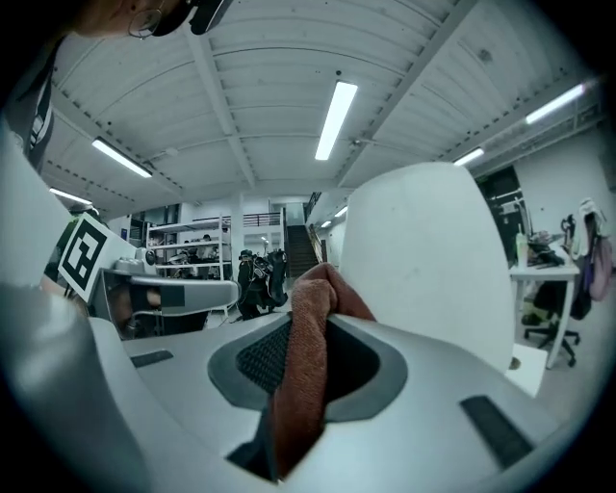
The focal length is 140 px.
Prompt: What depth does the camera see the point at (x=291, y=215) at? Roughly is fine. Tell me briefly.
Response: Roughly 16 feet from the viewpoint.

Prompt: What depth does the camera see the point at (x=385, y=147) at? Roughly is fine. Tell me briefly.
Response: Roughly 7 feet from the viewpoint.

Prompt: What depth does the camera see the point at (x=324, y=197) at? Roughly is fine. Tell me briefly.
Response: Roughly 14 feet from the viewpoint.

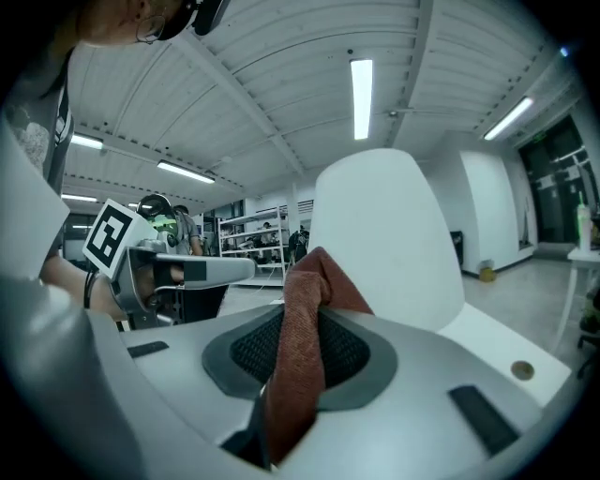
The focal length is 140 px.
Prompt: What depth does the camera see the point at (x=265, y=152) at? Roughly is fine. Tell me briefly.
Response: Roughly 8 feet from the viewpoint.

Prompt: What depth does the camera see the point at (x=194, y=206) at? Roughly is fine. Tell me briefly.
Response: Roughly 14 feet from the viewpoint.

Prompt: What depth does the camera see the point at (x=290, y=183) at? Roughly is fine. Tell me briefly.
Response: Roughly 11 feet from the viewpoint.

